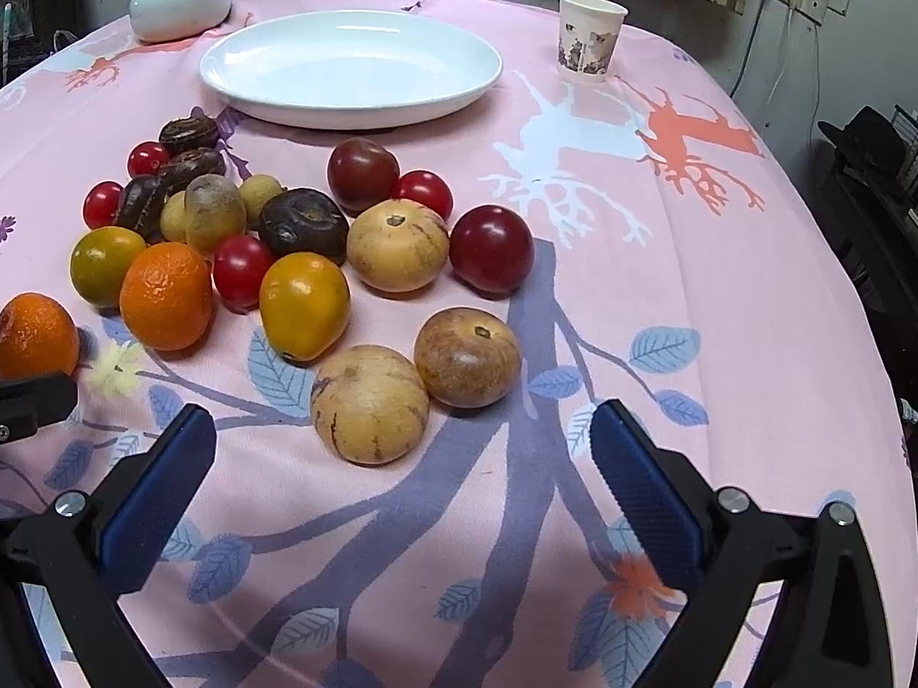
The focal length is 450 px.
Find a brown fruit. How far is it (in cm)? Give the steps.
Pixel: (465, 353)
Edge pixels: (414, 357), (521, 357)
Size in pixels = 521 − 414 = 107 px
Real size ≈ 3.8 cm
Depth = focal length × real size ÷ size in pixels = 450 × 3.8 ÷ 107 = 16.0 cm
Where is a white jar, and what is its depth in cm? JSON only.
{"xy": [183, 1], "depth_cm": 42.2}
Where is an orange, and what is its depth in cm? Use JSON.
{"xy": [167, 292], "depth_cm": 15.8}
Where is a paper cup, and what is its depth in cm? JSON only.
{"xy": [592, 24], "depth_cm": 35.5}
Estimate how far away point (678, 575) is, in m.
0.059
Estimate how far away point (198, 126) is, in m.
0.268
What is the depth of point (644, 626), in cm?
10.6
